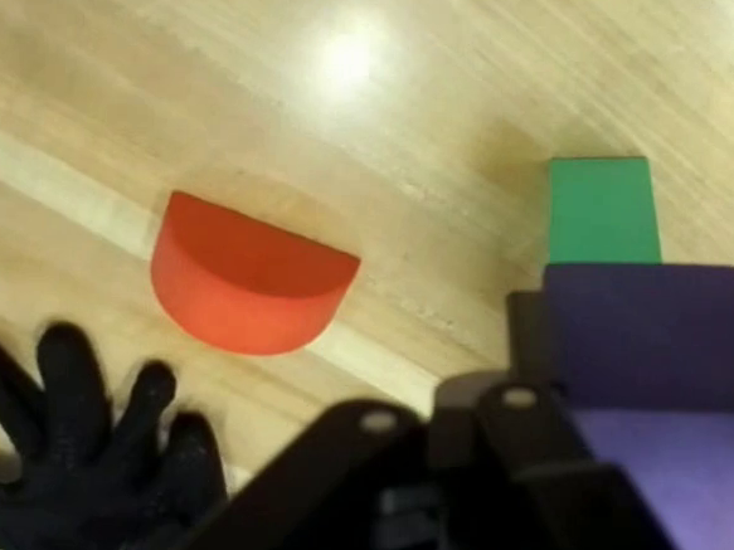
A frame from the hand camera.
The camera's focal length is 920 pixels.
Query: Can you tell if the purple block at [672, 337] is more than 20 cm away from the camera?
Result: no
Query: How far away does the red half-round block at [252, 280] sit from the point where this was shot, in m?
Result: approximately 0.362 m
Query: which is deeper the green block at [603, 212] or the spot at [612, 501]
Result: the green block at [603, 212]
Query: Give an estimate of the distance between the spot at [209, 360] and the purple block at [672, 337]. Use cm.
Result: approximately 32.7 cm
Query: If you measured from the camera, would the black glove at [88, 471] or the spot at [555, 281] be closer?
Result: the spot at [555, 281]
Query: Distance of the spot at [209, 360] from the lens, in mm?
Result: approximately 450 mm
